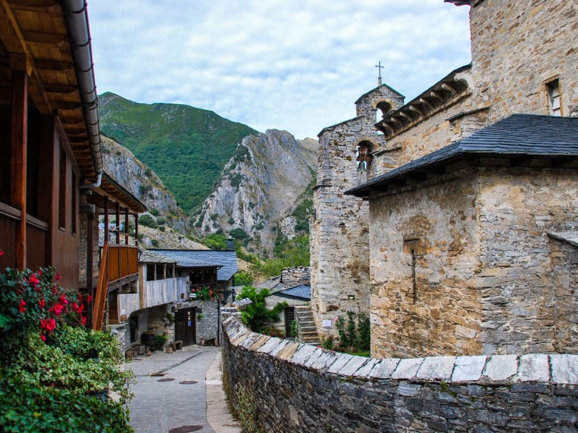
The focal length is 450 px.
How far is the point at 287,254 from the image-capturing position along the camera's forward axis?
57.1m

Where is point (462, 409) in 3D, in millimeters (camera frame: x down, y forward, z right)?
(1463, 3399, 1317)

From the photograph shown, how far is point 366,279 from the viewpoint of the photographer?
15.4 meters

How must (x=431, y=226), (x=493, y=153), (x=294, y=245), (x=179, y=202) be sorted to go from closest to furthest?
(x=493, y=153)
(x=431, y=226)
(x=294, y=245)
(x=179, y=202)

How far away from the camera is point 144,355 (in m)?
20.2

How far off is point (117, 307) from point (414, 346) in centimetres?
1046

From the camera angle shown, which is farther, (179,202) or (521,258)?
(179,202)

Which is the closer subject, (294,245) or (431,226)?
(431,226)

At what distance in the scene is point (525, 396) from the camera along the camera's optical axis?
10.4 ft

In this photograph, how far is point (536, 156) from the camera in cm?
584

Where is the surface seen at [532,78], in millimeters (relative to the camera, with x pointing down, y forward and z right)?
(-2883, 9349, 5090)

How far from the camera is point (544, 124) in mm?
7194

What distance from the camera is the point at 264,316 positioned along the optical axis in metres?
18.3

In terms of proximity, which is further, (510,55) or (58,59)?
(510,55)

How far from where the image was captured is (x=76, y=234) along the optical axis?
25.0ft

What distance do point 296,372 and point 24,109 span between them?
149 inches

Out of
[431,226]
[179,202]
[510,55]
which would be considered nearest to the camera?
[431,226]

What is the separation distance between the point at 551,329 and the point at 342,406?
3516 mm

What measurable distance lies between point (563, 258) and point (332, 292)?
9800 mm

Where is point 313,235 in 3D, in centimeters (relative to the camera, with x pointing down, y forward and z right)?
(70, 1665, 90)

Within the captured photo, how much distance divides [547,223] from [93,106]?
19.3 ft

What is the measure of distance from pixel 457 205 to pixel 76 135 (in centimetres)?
540

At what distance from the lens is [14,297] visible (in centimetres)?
297
